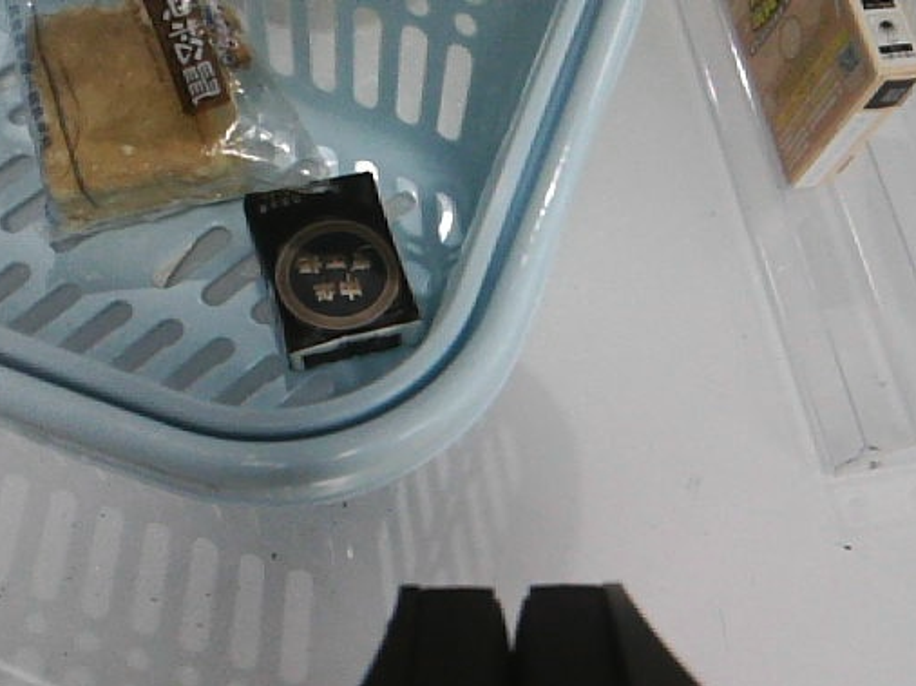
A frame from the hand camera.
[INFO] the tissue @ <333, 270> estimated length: 3.0 in.
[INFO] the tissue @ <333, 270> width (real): 2.1 in.
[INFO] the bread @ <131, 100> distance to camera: 13.8 in.
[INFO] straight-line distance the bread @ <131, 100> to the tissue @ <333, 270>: 3.9 in.
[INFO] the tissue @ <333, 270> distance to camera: 14.3 in.
